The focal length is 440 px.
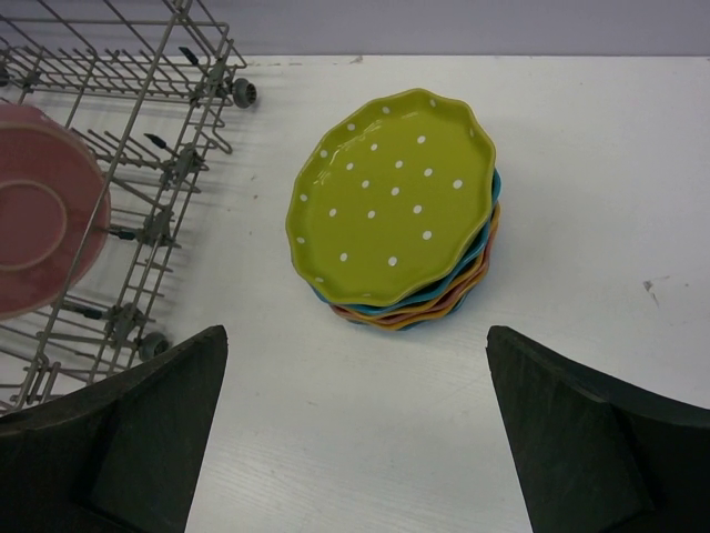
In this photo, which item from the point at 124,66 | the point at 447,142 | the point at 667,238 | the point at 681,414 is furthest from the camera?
the point at 124,66

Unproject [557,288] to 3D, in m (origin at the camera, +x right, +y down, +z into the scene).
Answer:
(0.187, 0.018, 0.411)

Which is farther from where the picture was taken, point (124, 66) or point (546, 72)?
point (124, 66)

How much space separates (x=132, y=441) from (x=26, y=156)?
0.356m

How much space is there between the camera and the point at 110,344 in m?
0.477

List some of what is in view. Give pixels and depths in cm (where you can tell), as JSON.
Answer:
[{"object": "dish rack", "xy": [133, 144]}, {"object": "pink plate", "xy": [39, 223], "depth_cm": 35.2}]

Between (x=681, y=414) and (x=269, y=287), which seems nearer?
(x=681, y=414)

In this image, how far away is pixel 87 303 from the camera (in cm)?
53.5

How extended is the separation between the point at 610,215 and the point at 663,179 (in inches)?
2.43

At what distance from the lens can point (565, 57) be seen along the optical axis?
477 millimetres

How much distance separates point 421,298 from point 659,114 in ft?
1.066

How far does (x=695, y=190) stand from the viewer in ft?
1.333

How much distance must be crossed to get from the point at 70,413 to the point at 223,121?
21.87 inches

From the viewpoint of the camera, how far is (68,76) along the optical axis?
24.72 inches

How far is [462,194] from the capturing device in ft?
1.138

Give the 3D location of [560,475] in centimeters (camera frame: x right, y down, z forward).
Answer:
(4.4, 4.6, 9.6)

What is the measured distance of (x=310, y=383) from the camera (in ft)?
1.449

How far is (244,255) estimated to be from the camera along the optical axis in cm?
50.4
